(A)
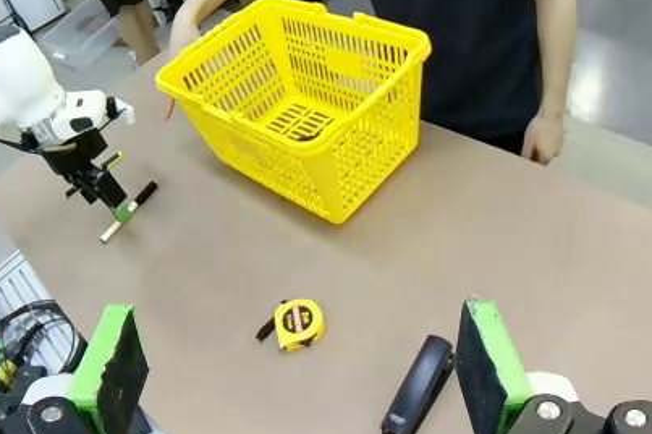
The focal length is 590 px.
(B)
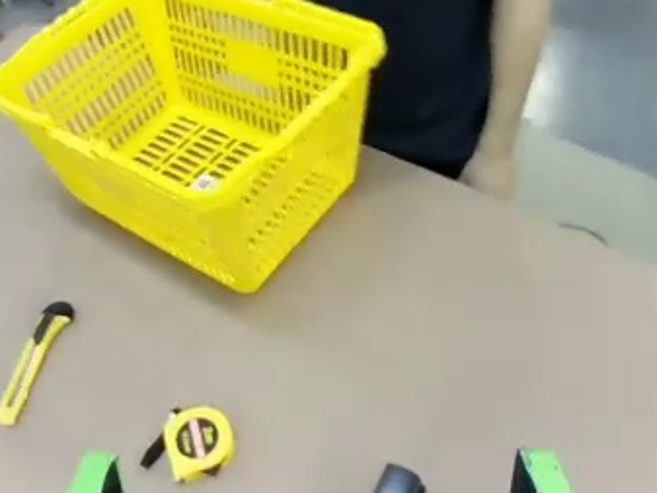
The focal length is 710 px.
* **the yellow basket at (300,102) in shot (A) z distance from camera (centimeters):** 103
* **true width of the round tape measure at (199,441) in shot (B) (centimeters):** 6
